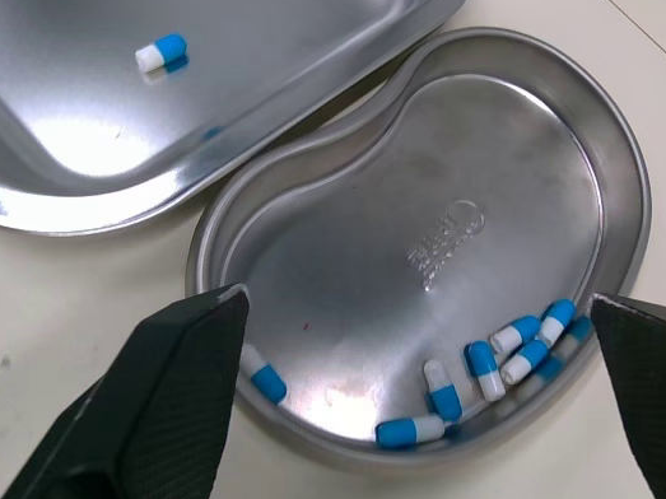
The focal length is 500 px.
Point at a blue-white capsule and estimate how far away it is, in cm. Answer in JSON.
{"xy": [520, 331], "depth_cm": 17.4}
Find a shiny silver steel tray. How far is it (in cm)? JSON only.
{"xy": [489, 166], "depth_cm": 20.0}
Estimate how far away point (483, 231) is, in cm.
19.2
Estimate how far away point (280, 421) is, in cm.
13.1
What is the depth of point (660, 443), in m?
0.077
